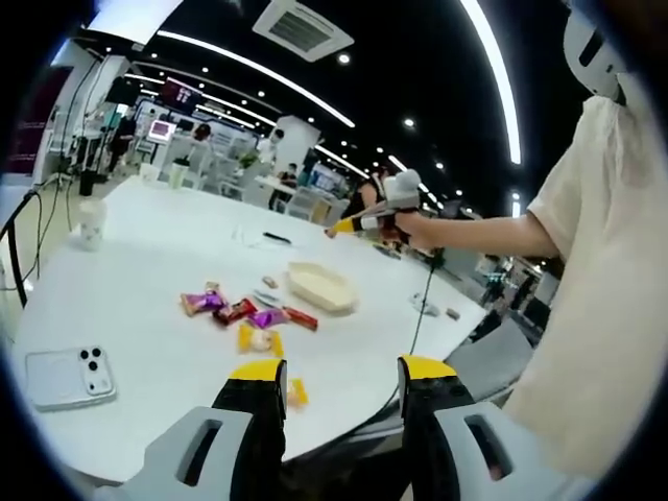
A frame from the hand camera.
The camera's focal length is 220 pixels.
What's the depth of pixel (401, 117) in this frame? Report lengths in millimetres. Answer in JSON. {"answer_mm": 3287}
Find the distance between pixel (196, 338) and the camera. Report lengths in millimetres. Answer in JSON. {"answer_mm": 252}
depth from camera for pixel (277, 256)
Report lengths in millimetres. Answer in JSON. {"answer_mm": 678}
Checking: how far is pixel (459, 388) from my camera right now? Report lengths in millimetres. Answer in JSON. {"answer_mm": 68}
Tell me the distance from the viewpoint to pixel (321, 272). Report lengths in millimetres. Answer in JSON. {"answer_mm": 674}
